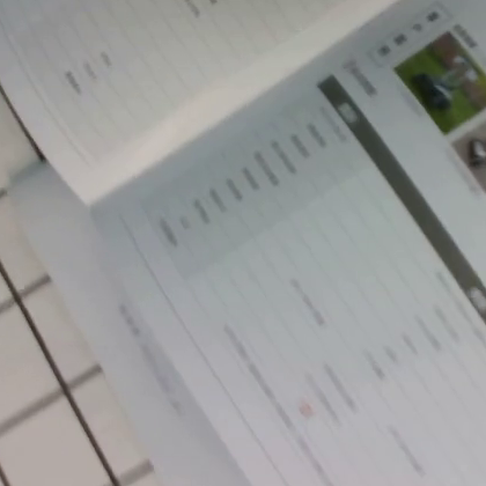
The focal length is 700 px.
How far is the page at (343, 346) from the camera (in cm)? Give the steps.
True span: about 11.1 cm
Edges: (215, 428), (453, 278)
Span in the image = sqrt((453 - 215)^2 + (428 - 278)^2) = 281 px
Depth = focal length * true span / span in the image = 700 * 11.1 / 281 = 27.7 cm
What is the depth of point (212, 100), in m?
0.295
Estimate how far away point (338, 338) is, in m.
0.277
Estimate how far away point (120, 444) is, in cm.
28.9
